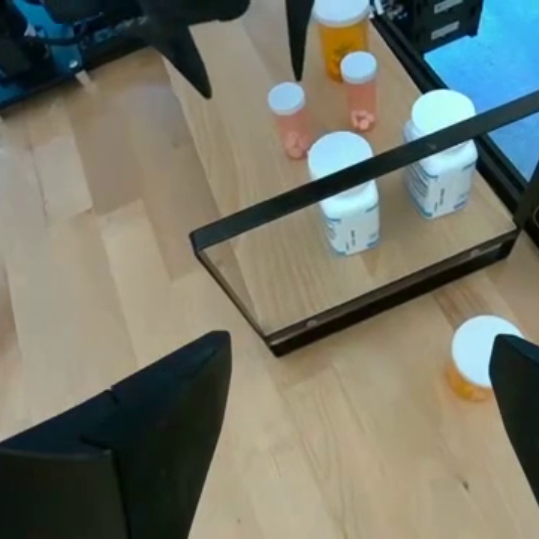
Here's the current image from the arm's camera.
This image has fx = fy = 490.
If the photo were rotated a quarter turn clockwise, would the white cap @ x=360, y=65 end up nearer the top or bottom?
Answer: bottom
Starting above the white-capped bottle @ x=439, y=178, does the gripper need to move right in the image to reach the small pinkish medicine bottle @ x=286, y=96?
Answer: no
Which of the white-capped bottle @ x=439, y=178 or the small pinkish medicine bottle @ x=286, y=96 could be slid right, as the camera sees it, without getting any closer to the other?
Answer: the white-capped bottle
